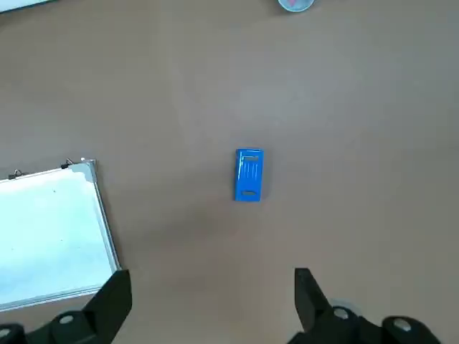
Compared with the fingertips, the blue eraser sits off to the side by 1.8 inches to the right.
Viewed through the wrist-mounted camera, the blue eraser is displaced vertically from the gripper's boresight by 1.5 inches up.
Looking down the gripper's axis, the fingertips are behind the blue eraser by 16.6 inches.
